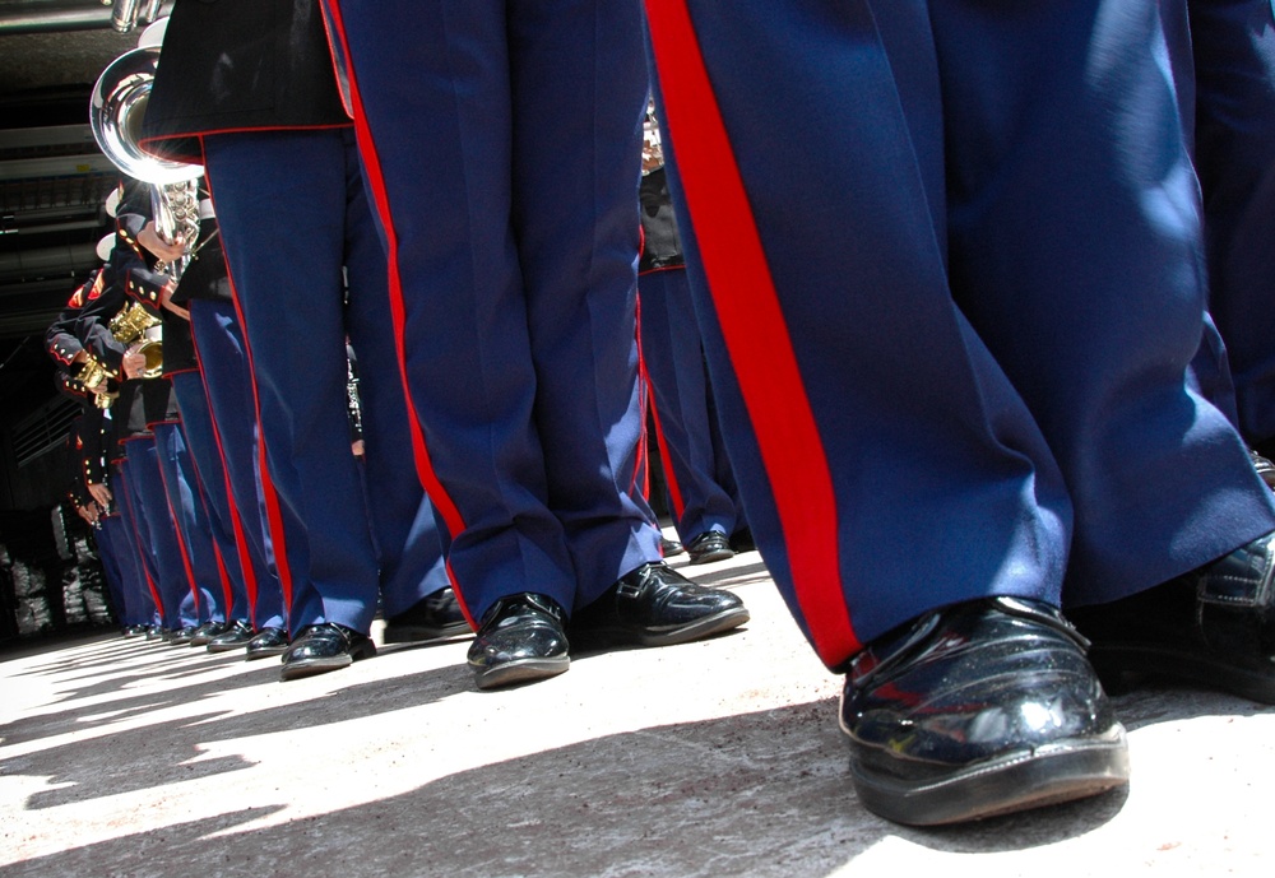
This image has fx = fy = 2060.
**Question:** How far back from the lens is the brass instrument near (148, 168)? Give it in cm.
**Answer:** About 448.2 centimetres.

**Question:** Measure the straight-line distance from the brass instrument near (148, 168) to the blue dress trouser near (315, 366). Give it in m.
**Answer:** About 1.651 metres.

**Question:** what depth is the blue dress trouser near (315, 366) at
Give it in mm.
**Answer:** About 3018 millimetres.

